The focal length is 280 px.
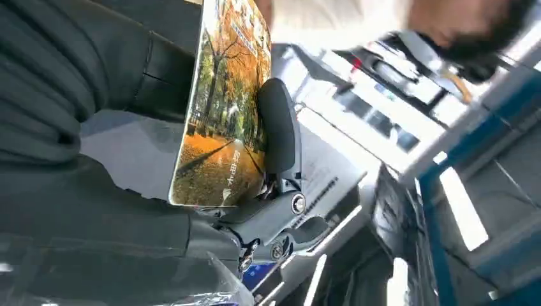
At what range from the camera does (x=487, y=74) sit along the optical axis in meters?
1.634

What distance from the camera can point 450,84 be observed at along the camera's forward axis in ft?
5.306

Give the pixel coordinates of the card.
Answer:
(224, 122)

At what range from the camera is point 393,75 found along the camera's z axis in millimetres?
1765

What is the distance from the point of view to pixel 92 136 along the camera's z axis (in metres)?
1.641
